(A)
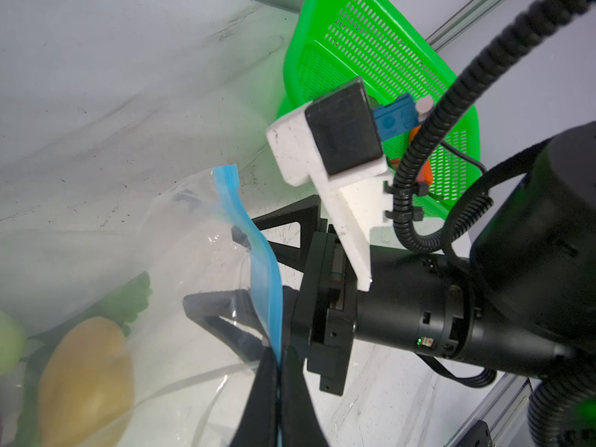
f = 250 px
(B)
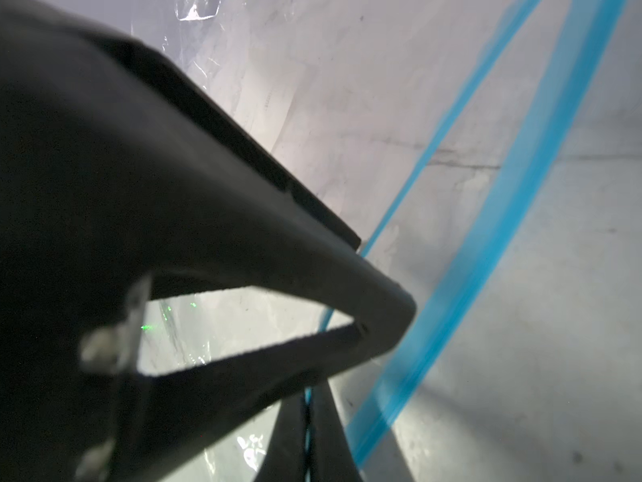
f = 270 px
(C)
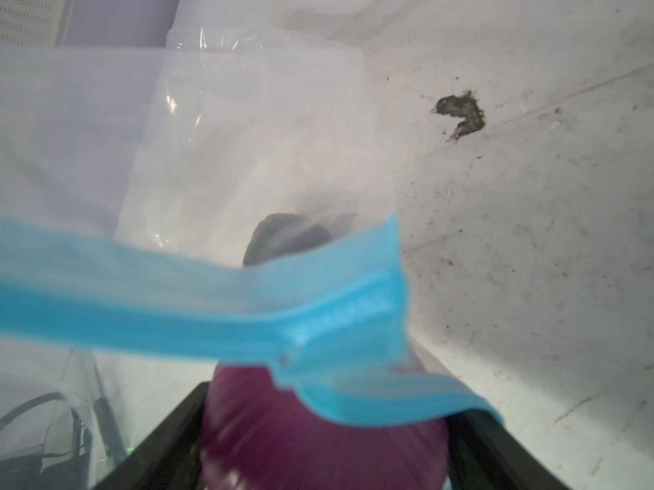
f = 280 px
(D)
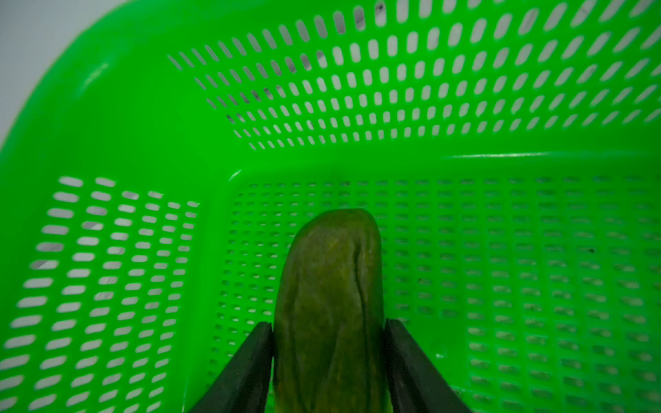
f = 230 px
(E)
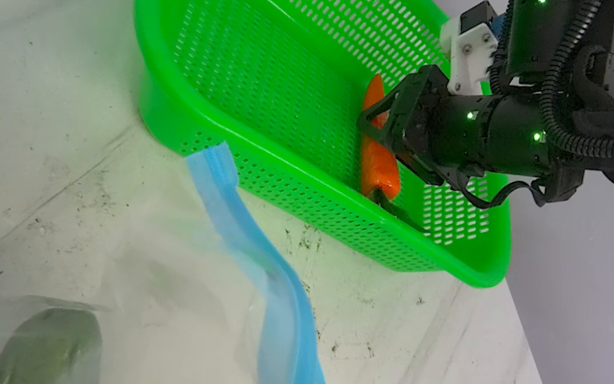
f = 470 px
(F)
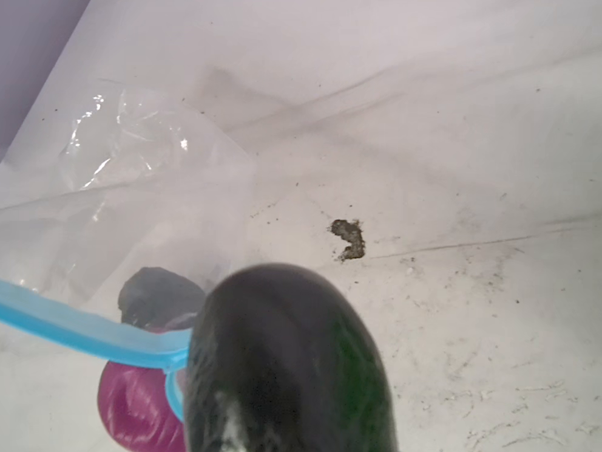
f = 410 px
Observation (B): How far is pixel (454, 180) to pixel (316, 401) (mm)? My estimate is 82 mm.
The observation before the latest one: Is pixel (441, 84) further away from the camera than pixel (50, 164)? Yes.
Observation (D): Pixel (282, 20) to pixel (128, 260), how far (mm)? It comes to 142 mm.
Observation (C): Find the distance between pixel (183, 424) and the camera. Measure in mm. Roughly 74 mm from the viewpoint.
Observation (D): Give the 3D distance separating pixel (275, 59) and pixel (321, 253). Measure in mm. My estimate is 82 mm.
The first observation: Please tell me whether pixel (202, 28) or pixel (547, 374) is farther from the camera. Probably pixel (202, 28).
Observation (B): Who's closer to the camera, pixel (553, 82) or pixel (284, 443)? Pixel (284, 443), I think.
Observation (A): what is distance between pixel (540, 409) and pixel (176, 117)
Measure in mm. roughly 360 mm
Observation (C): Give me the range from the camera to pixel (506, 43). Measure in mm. Maybe 146 mm.
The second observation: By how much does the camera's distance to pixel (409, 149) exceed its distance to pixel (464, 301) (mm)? Estimated 25 mm.
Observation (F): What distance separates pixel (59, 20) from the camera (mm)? I'd estimate 590 mm.
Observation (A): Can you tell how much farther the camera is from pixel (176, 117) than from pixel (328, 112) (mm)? Roughly 180 mm farther from the camera.
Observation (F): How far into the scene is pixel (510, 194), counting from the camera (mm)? That's 229 mm.
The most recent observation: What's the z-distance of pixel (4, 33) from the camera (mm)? Looks like 551 mm.
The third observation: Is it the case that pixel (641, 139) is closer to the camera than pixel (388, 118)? Yes.
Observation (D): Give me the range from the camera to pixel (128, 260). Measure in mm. That's 131 mm.
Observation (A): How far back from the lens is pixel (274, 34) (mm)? 382 mm, roughly.
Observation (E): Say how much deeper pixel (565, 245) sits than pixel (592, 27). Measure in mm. My estimate is 321 mm.
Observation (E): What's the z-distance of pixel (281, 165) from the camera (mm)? Approximately 299 mm.
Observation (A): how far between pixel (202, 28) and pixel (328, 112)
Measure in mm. Roughly 324 mm.
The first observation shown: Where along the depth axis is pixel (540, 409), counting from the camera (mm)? It's about 131 mm away.
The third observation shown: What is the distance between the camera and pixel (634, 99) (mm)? Depth: 115 mm.
